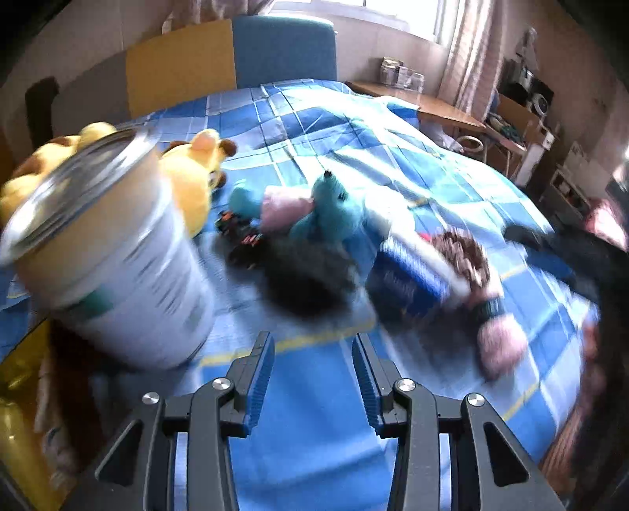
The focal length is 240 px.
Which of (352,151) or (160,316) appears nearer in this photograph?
(160,316)

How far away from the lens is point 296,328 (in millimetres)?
212

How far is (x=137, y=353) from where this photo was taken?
142mm

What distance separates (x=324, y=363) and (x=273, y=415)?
6.2cm

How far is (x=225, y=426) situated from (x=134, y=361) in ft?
0.512

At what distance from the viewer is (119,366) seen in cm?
16.7

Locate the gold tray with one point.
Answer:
[16, 393]

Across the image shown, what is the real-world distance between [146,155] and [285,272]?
0.152 meters

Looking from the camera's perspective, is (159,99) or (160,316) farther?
(159,99)

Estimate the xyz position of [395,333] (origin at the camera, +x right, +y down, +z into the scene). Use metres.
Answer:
(0.079, 0.056, 0.216)

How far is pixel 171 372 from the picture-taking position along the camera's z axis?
0.575 ft

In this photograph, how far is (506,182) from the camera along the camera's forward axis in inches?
17.91

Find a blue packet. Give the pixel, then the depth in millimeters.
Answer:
[409,275], 199 millimeters

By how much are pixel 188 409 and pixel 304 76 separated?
935 mm

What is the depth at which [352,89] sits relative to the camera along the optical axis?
86.7cm

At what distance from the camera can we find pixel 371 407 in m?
0.074

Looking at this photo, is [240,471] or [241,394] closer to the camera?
[241,394]

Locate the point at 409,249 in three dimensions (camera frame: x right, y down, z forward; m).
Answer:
(0.091, -0.023, 0.213)

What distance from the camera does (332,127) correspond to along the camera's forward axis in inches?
16.50
